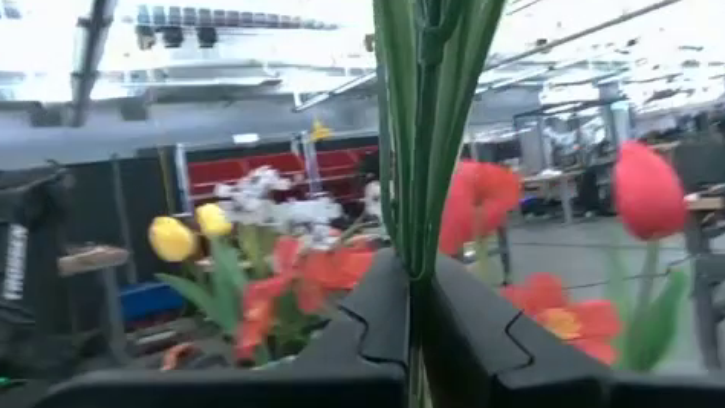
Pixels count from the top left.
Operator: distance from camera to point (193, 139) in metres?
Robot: 4.35 m
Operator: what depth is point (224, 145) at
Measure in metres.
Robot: 4.42 m
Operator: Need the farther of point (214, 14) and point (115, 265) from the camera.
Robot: point (214, 14)
